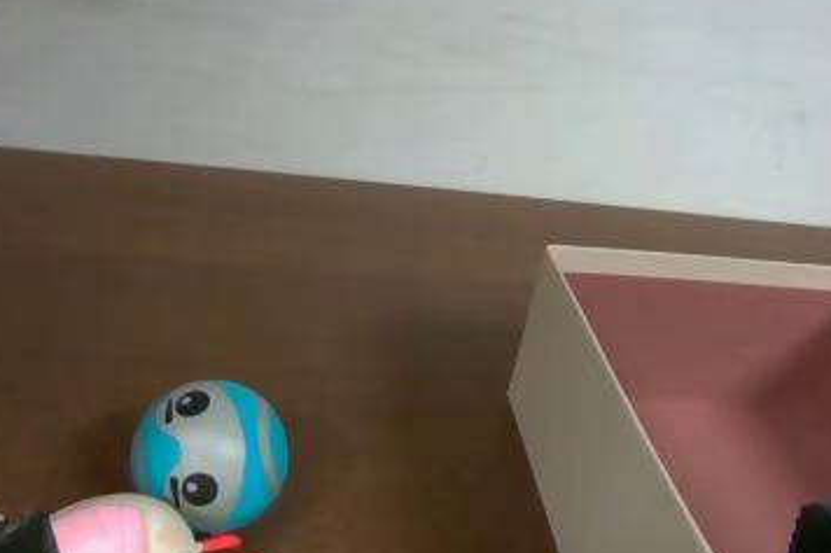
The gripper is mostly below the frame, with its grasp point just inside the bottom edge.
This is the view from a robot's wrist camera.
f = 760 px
the blue ball toy located at (211,437) lateral offset from jaws (inches; count right as positive) = -3
the pink-white duck toy located at (129,547) L/R of the fingertips = left
